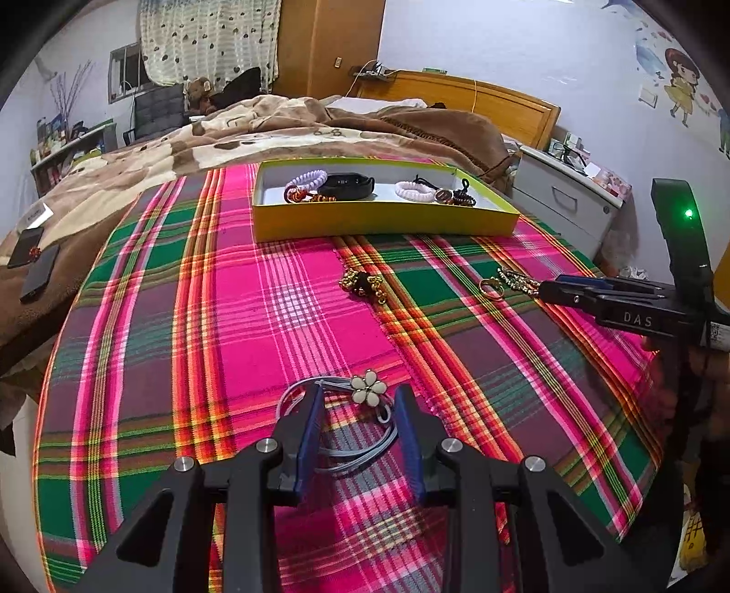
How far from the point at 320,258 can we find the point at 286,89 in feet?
7.914

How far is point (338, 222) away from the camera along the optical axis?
225 mm

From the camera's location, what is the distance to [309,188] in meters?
0.269

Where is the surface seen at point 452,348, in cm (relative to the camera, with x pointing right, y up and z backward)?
(5.5, -1.8, -16.4)

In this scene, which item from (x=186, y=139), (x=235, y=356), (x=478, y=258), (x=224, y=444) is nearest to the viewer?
(x=224, y=444)

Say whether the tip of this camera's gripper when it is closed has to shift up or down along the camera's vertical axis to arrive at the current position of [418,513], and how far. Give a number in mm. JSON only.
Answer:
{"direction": "down", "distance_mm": 48}

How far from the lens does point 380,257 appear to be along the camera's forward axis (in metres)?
0.220

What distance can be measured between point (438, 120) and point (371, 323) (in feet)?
3.370

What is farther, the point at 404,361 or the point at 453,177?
the point at 453,177

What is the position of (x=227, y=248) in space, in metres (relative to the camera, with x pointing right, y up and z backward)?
(-0.111, 0.058, -0.208)

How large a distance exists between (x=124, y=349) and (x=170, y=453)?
3.17 inches

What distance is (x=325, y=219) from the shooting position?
219 millimetres

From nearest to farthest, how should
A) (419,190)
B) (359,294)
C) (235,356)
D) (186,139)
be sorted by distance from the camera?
(235,356), (359,294), (419,190), (186,139)

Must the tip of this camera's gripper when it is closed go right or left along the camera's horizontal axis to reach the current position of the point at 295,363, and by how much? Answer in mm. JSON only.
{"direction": "left", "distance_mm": 35}

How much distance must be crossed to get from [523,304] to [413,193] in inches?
7.26

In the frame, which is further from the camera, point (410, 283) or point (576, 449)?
point (410, 283)

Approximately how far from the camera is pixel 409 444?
0.086 m

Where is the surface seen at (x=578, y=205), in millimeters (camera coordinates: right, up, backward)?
(707, 372, -653)

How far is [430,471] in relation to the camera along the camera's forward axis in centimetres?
7.0

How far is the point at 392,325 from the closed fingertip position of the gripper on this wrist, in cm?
5.4

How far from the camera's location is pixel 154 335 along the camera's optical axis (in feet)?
0.462

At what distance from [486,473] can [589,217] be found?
0.982 metres

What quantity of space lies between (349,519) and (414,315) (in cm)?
12.7

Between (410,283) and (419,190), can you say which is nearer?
(410,283)

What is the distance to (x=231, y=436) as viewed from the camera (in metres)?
0.111

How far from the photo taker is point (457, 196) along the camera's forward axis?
0.303 m

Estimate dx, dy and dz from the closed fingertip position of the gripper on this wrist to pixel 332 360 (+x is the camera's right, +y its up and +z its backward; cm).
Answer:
(-1.5, 1.3, -1.8)
